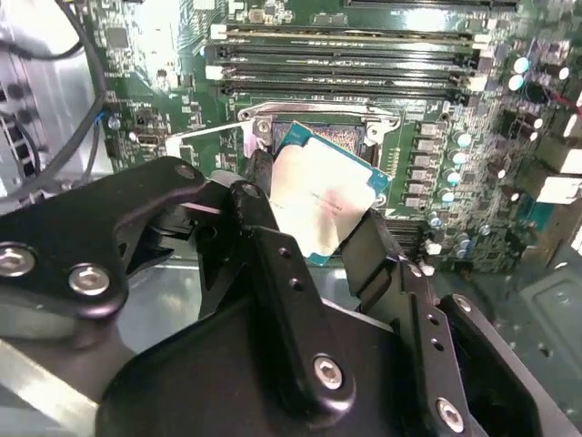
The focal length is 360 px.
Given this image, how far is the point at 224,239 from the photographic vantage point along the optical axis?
0.107m

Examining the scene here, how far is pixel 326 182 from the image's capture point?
0.467 ft

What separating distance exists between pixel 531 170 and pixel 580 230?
0.152 ft

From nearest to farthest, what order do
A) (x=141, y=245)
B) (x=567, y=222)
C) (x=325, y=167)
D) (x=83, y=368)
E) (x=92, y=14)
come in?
(x=83, y=368) → (x=141, y=245) → (x=325, y=167) → (x=92, y=14) → (x=567, y=222)

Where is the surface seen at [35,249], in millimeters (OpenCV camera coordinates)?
(-43, 6, 60)

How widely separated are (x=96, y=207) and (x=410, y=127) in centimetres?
20.3

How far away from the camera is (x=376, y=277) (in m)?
0.131

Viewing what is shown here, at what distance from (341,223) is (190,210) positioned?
7.2cm

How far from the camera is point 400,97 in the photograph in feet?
0.725

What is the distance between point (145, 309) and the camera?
0.248 metres

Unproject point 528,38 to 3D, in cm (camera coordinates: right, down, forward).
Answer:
(13.6, -10.1, 20.2)

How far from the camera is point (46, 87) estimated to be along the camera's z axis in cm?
24.1

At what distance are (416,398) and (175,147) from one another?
0.169 meters

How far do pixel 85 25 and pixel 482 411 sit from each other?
261 mm

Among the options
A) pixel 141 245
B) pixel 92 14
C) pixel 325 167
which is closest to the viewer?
pixel 141 245

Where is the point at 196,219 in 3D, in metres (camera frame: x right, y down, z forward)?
(-0.027, 0.001, 0.105)

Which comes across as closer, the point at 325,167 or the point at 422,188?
the point at 325,167

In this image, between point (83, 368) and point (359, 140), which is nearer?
point (83, 368)

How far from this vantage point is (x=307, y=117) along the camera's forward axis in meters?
0.229

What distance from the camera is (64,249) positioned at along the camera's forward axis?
6.3 cm

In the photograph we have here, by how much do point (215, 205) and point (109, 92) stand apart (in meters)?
0.169

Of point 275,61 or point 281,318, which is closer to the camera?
point 281,318

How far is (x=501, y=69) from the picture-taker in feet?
0.691
